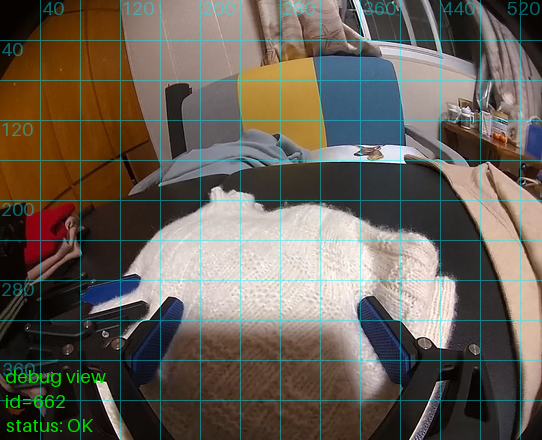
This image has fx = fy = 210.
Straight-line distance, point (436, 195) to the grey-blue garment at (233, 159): 70 centimeters.
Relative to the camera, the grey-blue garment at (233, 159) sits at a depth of 78 centimeters.
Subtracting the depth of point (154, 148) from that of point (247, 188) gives -93 centimeters.
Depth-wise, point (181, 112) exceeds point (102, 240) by 60 centimeters.
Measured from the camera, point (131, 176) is 117 centimeters away.
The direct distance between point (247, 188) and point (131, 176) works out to 120 centimeters.
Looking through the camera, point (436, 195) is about 28 centimeters away.
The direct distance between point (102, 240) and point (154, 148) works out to 127 centimeters.
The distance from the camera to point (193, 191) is 50 centimeters.
